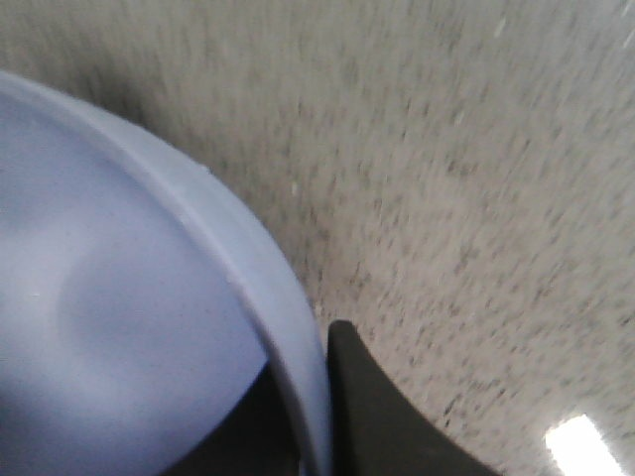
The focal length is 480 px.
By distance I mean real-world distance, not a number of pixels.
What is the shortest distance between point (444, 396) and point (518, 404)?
0.03 metres

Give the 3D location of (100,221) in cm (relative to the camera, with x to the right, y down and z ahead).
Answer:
(-6.5, -0.2, 14.5)

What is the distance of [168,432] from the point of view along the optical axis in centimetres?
14.5

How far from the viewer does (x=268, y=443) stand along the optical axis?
6.8cm

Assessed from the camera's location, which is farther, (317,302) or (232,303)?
(317,302)

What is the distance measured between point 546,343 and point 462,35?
5.56 inches

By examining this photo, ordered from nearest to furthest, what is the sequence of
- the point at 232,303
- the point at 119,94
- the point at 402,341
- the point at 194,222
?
the point at 194,222 → the point at 232,303 → the point at 402,341 → the point at 119,94

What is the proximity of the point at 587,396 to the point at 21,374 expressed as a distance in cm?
20.7

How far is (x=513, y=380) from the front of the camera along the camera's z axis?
19.8 centimetres

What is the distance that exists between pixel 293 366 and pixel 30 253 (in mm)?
110

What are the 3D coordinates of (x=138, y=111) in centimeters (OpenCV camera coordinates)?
(-8.5, -5.4, 22.7)

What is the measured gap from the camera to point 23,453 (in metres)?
0.15

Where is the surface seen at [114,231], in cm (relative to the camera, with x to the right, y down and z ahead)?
(-6.2, 0.1, 14.6)

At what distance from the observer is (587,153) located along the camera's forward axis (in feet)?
0.69

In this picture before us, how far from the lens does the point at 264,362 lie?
13.6cm

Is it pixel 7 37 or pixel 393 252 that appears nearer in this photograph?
pixel 393 252

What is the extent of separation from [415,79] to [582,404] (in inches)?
6.04

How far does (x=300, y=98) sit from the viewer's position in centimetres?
22.4

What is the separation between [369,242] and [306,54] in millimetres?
94

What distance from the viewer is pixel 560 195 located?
0.687ft

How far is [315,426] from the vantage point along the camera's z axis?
0.08m

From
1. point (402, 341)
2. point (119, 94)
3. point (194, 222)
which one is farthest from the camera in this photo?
point (119, 94)

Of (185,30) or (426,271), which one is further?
(185,30)
